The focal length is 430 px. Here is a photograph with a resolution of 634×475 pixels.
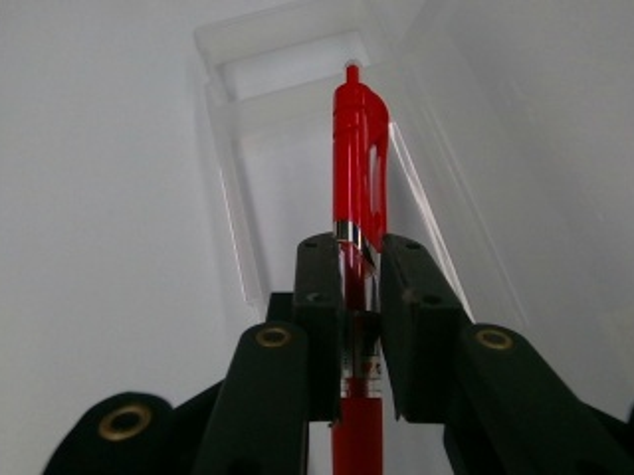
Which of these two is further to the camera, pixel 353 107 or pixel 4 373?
pixel 4 373

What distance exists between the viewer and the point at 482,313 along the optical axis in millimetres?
140

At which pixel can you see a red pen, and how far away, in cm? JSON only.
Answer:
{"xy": [361, 179], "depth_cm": 9.7}

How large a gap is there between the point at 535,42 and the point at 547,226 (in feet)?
0.28

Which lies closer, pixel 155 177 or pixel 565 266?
pixel 565 266

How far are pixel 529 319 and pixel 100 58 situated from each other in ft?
0.69

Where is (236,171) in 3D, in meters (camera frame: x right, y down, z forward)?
(-0.032, -0.026, 0.169)

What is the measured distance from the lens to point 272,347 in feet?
0.20

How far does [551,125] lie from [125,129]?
17.2 centimetres

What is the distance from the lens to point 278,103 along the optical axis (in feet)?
0.59

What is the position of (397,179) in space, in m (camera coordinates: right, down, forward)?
(0.030, -0.022, 0.161)

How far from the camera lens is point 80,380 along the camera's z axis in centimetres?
14.4

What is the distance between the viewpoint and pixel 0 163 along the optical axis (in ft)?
0.59

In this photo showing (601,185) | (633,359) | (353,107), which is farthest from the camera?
(601,185)

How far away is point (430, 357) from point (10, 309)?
0.514 feet

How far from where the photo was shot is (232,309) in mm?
148

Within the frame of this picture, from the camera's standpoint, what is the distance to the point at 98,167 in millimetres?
176

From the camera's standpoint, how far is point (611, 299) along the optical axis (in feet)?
0.45
